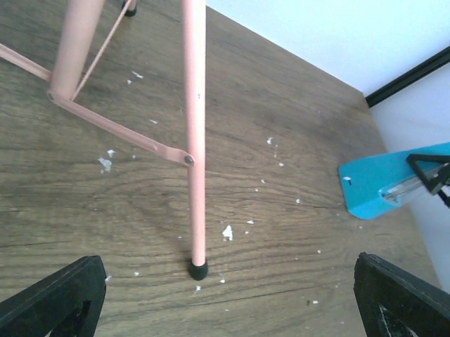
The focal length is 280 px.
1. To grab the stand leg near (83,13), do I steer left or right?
left
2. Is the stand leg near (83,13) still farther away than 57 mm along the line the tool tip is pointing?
yes
